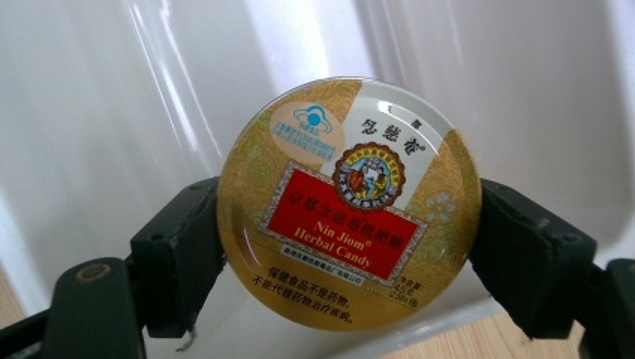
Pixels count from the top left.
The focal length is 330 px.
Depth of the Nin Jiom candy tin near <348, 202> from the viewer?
About 7.3 cm.
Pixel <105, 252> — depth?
About 20.3 cm.
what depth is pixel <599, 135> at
About 23.3 cm.
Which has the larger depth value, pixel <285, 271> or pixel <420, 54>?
Pixel <420, 54>.
